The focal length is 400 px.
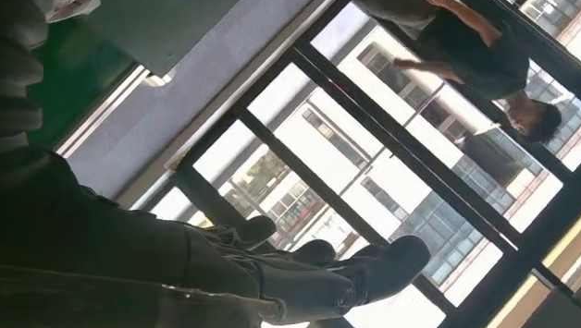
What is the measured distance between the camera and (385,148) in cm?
256.9

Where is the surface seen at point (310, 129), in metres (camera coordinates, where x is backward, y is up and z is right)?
(-2.638, 0.229, 0.136)

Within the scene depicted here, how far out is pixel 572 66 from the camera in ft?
7.692

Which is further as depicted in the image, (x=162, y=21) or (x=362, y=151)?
(x=362, y=151)

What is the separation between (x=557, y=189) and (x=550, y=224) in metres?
0.234

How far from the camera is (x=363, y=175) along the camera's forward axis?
8.417ft

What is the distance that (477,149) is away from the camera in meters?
2.517

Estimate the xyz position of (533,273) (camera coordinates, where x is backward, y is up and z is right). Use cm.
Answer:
(-237.2, -67.9, 149.6)

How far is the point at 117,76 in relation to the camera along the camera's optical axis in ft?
1.816

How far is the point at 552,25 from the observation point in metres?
2.513

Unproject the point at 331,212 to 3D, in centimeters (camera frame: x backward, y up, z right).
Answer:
(-256.9, -30.7, 26.9)

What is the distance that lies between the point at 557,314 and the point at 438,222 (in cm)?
85.9

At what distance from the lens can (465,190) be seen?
8.106 ft

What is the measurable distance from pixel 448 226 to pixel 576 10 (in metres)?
1.707

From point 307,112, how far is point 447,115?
0.929 meters

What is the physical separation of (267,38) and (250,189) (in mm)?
977

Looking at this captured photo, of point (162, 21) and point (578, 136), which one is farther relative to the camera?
point (578, 136)

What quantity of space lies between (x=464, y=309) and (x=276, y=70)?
1.862 metres

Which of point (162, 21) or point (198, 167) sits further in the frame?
point (198, 167)

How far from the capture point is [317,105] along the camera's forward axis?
8.679 ft

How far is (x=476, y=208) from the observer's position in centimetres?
245.0
